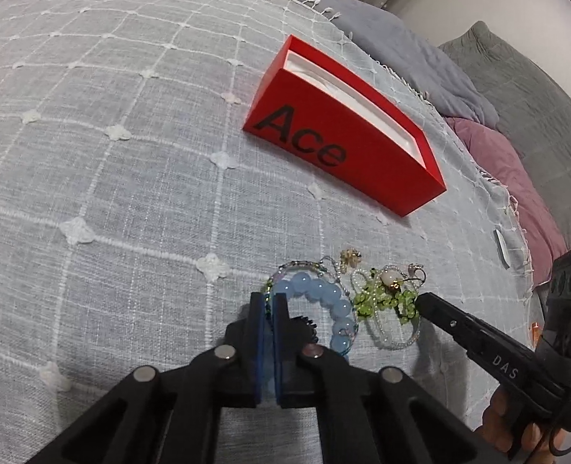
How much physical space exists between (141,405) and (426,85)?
96.8 centimetres

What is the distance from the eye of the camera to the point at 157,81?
0.518ft

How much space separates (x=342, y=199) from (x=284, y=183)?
53mm

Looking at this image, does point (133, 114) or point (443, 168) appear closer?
point (133, 114)

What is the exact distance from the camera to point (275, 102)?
15.7cm

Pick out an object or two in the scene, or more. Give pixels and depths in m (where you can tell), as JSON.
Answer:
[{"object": "small white tag", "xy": [502, 243]}, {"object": "grey checked bedspread", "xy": [90, 161], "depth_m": 0.110}, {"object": "red open box", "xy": [345, 136], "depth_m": 0.172}, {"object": "blue bead bracelet", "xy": [326, 300]}, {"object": "pink pillow", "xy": [504, 170]}]

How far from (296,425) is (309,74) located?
25.2cm

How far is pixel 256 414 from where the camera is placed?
10.2cm

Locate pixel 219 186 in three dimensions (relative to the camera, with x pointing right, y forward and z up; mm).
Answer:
(-39, 148, 27)

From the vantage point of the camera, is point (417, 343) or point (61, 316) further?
point (417, 343)

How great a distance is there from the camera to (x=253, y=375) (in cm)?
7.0

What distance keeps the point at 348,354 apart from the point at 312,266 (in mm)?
60

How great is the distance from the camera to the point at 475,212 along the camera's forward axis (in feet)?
1.412

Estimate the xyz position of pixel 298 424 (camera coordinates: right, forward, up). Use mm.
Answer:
(9, 109, -101)

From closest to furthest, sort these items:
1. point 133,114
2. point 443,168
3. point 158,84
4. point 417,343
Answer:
point 133,114 < point 158,84 < point 417,343 < point 443,168

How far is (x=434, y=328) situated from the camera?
0.198 meters

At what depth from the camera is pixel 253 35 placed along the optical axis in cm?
27.5

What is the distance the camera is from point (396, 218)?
234 mm
